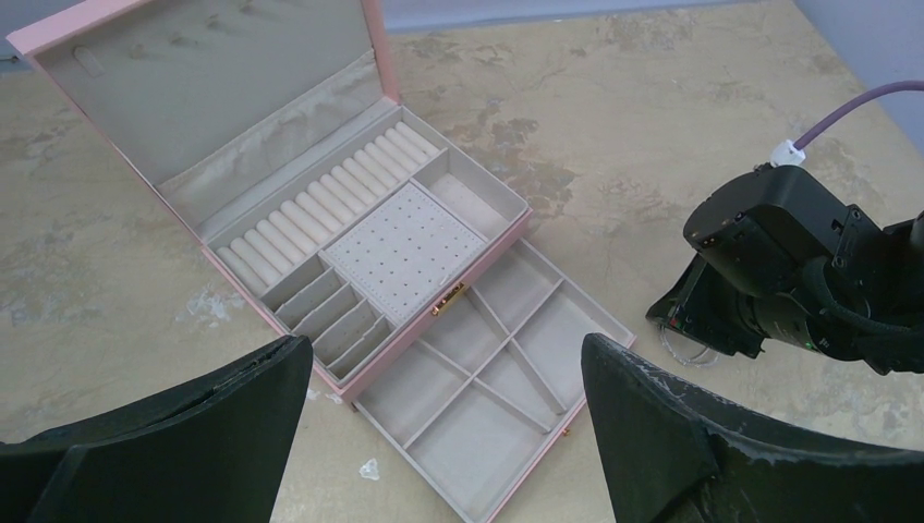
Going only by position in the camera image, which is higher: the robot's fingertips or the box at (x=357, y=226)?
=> the box at (x=357, y=226)
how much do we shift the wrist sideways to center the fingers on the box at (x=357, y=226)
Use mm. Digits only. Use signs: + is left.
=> 88
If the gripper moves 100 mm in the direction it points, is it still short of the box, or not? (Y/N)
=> Y
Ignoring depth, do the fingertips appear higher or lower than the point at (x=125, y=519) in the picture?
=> higher
